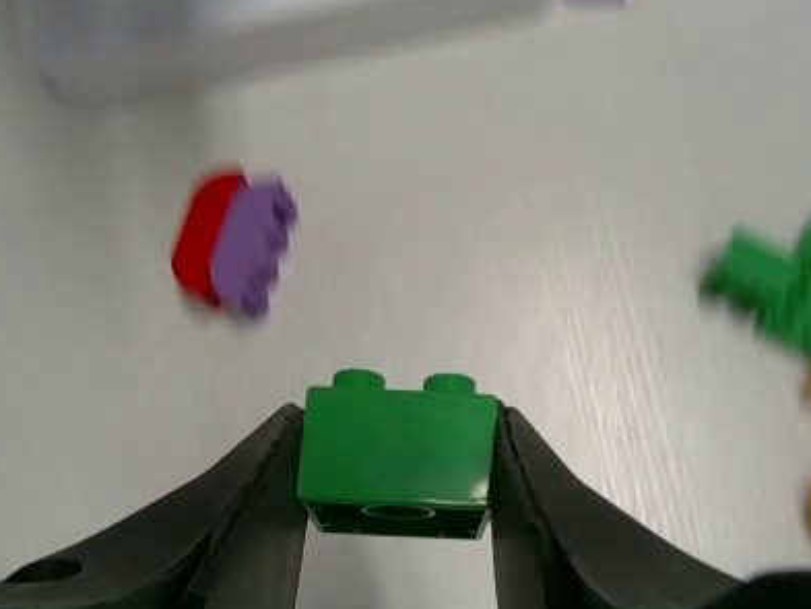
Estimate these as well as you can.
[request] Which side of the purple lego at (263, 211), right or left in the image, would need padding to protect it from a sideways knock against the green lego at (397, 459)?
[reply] right
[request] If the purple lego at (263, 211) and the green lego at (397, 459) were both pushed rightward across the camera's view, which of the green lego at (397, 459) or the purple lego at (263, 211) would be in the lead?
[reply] the green lego
